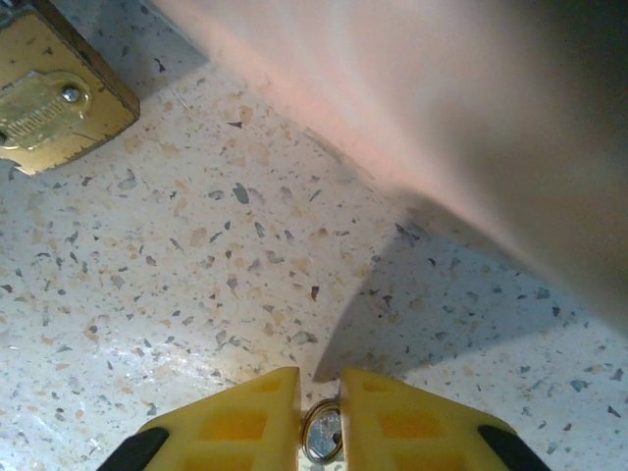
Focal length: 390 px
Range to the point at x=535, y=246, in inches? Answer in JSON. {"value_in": 3.6}
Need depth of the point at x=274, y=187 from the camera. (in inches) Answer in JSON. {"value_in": 3.6}
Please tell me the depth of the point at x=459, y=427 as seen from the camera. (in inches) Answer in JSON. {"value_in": 2.4}
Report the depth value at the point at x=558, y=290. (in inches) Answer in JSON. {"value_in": 3.7}
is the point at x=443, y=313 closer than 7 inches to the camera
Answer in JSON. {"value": true}
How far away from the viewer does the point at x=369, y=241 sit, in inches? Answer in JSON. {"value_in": 3.6}
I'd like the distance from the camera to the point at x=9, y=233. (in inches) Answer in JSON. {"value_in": 3.6}
